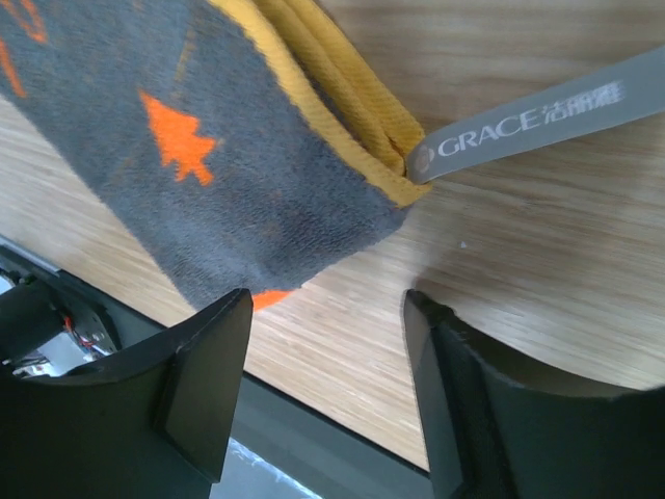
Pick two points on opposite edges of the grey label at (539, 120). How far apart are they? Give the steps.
True span ≈ 1.2 cm
Edges: (530, 96), (548, 143)
Span in pixels = √((548 - 530)² + (143 - 96)²) = 50 px
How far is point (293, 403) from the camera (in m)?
0.25
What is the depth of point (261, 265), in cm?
15.2
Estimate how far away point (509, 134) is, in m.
0.09
